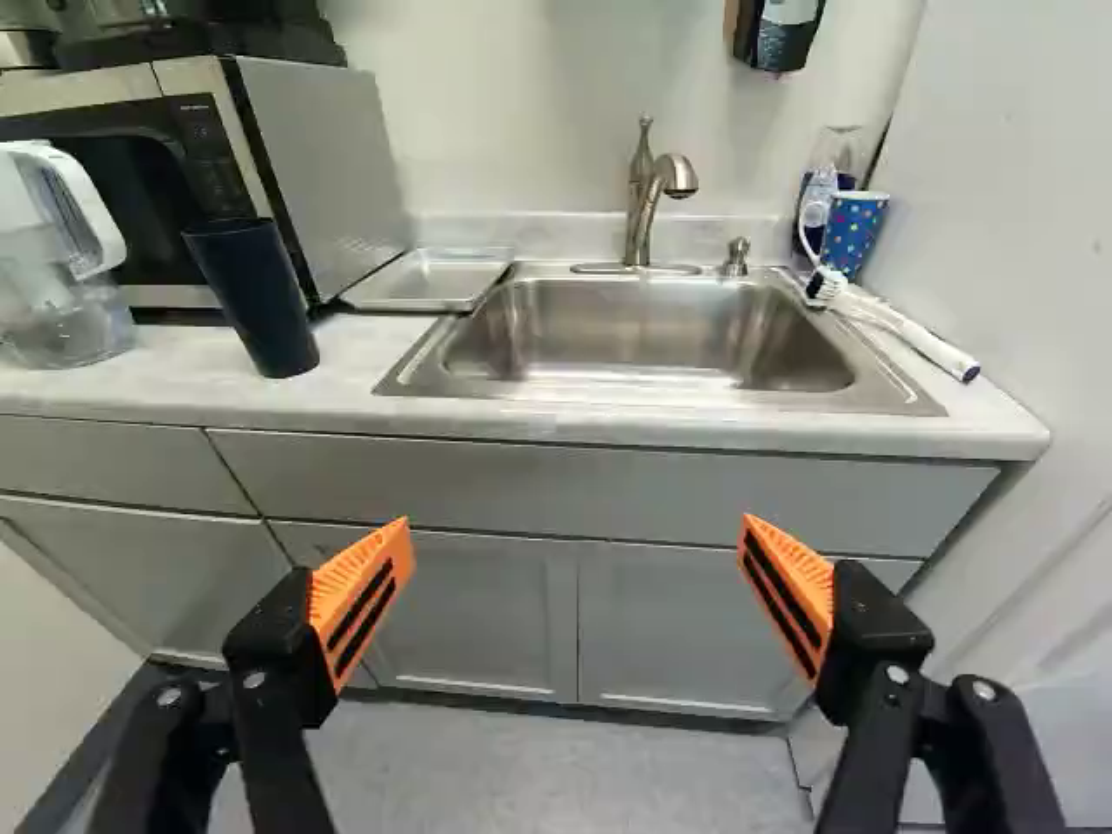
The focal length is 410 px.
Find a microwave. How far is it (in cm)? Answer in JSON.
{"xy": [329, 158], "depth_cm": 56.2}
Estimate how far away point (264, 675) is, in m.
0.102
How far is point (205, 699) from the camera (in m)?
0.102
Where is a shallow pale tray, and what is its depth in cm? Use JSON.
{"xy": [426, 277], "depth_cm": 76.9}
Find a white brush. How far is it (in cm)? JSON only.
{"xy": [904, 325], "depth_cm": 52.1}
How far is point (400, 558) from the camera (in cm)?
17.2
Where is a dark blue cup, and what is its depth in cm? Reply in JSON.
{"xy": [256, 297], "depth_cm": 41.7}
